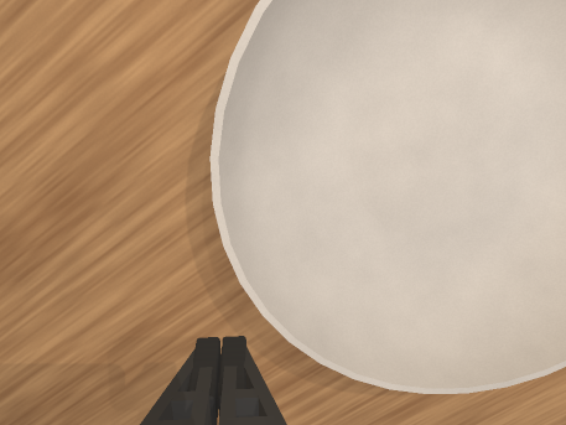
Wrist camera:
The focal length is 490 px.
the surface at column 395, row 47 depth: 0.203 m
the surface at column 534, row 213 depth estimate: 0.227 m
the bowl at column 467, row 144 distance from lens: 0.217 m
the surface at column 256, row 285 camera range: 0.192 m
the surface at column 89, row 169 distance from lens: 0.215 m
